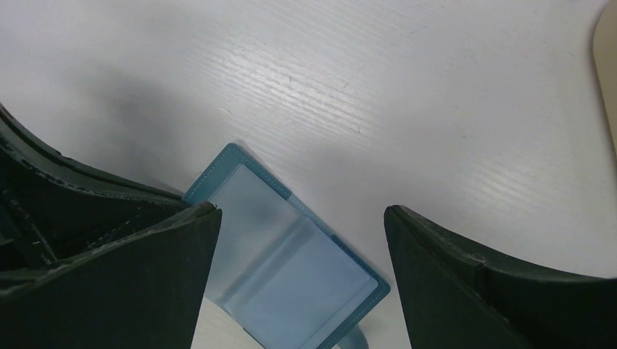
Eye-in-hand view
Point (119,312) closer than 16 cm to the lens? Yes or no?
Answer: Yes
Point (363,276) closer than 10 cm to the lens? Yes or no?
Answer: No
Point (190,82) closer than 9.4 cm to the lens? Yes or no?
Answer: No
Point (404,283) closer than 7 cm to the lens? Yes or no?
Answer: No
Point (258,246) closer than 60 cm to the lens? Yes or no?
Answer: Yes
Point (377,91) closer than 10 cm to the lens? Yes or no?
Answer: No
